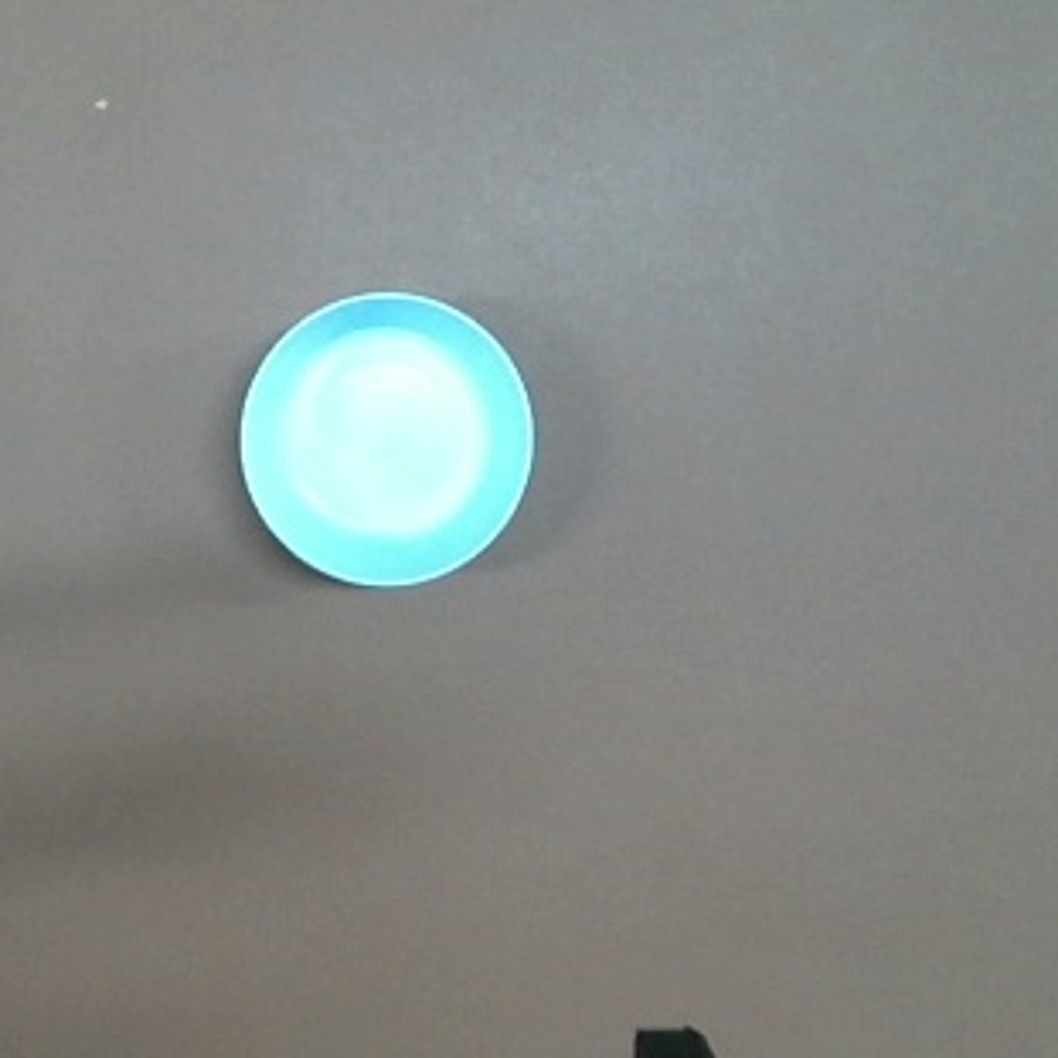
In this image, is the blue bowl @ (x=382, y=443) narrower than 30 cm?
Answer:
yes
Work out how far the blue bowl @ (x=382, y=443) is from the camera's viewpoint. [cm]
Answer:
57.6
